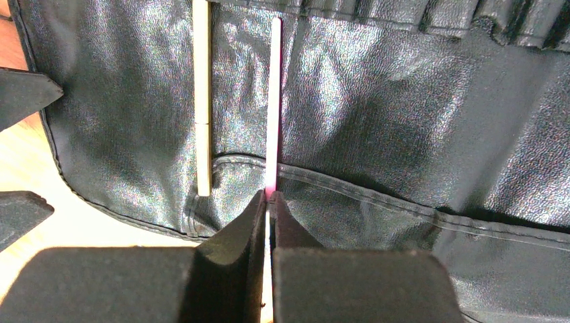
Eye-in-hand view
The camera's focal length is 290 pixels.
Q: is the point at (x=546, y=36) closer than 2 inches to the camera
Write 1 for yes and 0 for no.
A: 0
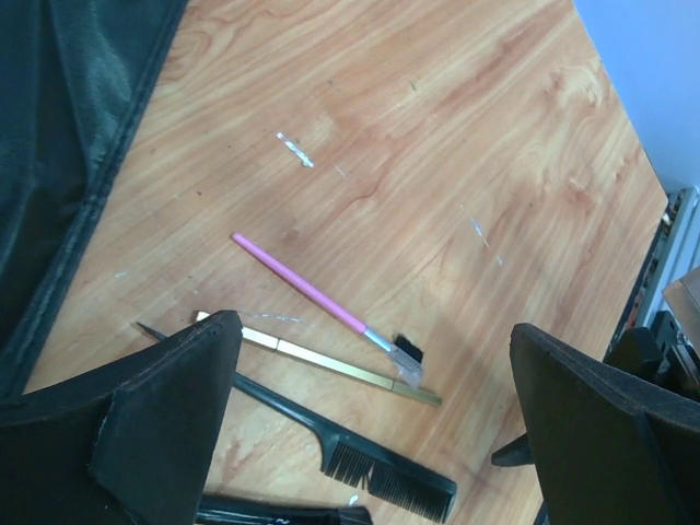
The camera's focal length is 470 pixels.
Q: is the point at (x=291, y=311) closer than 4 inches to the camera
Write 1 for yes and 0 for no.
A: 0
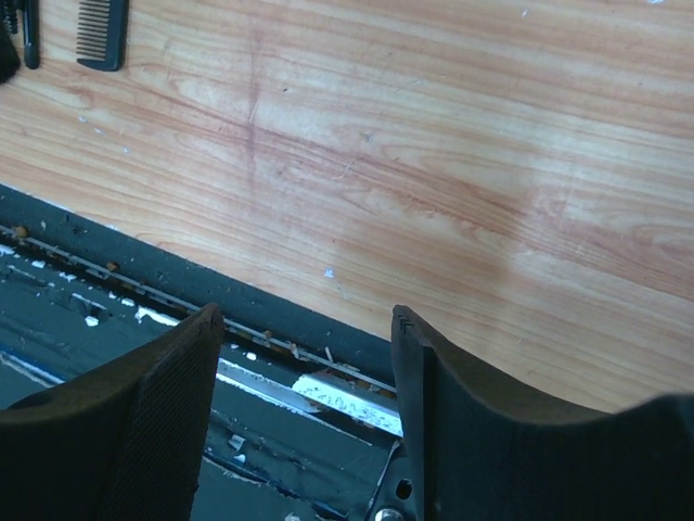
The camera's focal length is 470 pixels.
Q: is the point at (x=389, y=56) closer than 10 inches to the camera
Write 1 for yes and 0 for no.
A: 1
